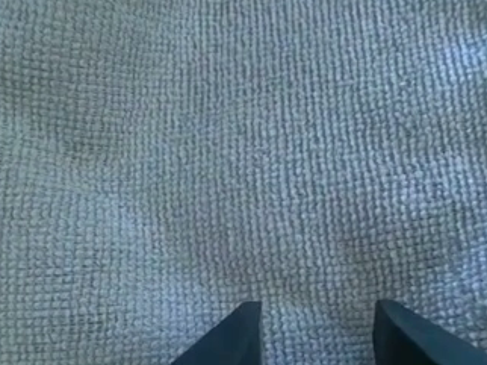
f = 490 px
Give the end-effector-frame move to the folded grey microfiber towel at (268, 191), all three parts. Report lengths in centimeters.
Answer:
It's 1.2 cm left, 2.3 cm up and 2.6 cm forward.
